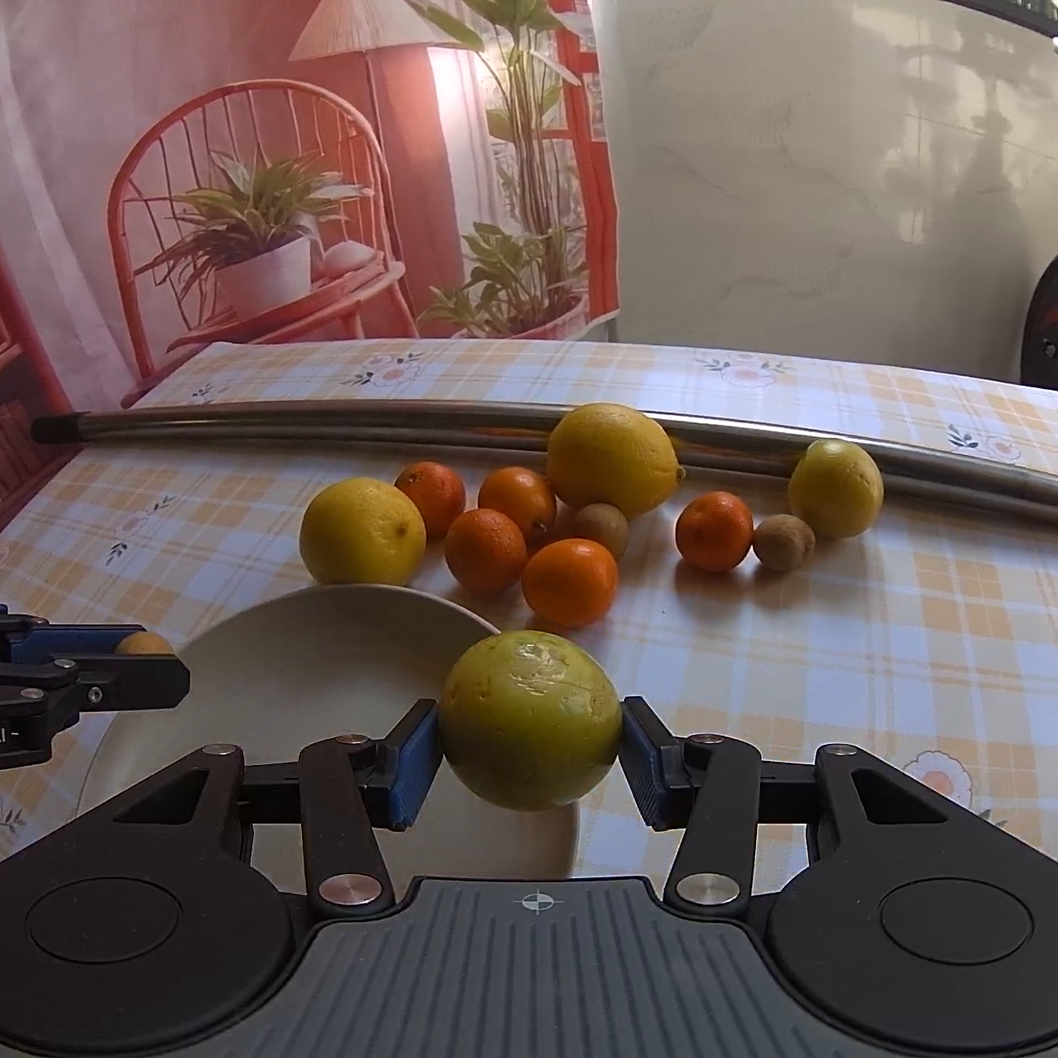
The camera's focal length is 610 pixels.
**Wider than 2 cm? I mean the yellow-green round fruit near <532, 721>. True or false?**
true

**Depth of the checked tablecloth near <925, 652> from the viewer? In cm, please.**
21.6 cm

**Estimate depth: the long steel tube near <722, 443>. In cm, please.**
29.9 cm

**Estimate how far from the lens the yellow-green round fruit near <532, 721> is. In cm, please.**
11.8 cm

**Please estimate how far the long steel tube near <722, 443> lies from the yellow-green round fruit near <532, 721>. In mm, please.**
227 mm

